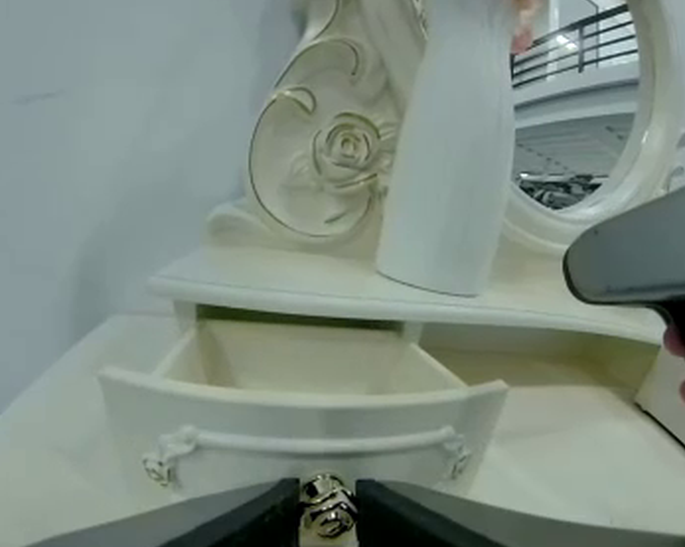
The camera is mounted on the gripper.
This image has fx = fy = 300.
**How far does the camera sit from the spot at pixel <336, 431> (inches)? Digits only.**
4

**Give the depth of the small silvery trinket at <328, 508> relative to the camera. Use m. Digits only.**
0.08

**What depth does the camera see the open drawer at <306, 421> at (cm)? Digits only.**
9

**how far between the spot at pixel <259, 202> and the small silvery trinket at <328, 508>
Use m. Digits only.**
0.24

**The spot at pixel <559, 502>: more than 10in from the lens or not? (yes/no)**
No.

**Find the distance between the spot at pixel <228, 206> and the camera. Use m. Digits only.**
0.27

